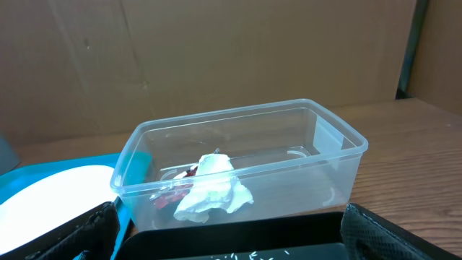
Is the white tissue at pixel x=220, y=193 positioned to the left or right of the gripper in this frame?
left
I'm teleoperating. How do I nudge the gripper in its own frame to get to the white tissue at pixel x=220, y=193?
left: 1.1 cm, down: 12.0 cm, forward: 15.6 cm
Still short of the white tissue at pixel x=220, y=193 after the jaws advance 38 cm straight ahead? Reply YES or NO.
NO
